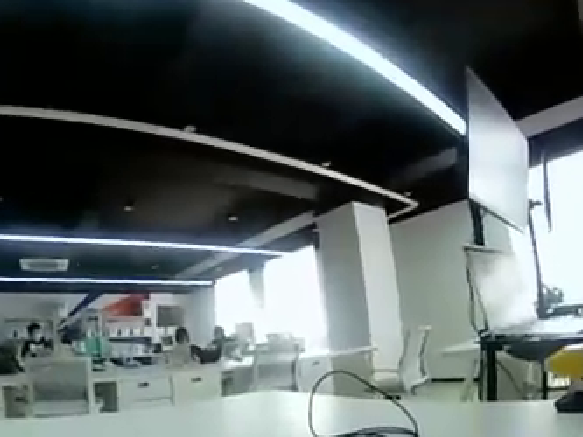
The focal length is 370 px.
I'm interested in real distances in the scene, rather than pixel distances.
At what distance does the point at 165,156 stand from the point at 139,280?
326.0 cm

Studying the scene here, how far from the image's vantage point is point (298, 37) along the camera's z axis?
2.545m

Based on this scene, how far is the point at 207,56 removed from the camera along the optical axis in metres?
2.543

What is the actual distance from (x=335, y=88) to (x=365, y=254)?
96.43 inches

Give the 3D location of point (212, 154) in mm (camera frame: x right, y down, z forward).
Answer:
(-804, -682, 3762)

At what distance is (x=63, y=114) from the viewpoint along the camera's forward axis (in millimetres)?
2447

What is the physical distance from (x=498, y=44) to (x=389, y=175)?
2.470 m

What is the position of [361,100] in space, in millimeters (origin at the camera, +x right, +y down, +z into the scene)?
(674, -1138, 3358)

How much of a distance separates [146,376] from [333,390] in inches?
82.14

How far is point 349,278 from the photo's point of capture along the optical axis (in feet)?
16.214

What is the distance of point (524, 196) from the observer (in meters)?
1.147

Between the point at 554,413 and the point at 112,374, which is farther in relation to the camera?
the point at 112,374

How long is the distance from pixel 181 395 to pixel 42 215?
10.627 feet

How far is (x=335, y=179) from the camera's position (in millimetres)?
4754

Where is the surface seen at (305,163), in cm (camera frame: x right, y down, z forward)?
(15.8, -60.7, 402.0)

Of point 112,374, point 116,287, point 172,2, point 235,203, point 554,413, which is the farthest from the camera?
point 116,287

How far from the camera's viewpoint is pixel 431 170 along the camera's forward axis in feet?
15.758

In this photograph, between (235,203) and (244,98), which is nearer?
(244,98)

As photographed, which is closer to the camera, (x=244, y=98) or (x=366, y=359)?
(x=244, y=98)

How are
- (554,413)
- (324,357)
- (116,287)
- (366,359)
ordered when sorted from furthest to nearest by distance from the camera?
1. (116,287)
2. (366,359)
3. (324,357)
4. (554,413)

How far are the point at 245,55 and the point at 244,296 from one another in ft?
14.951

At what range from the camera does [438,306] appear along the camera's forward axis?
538.7 centimetres

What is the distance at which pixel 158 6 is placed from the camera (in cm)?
199.1
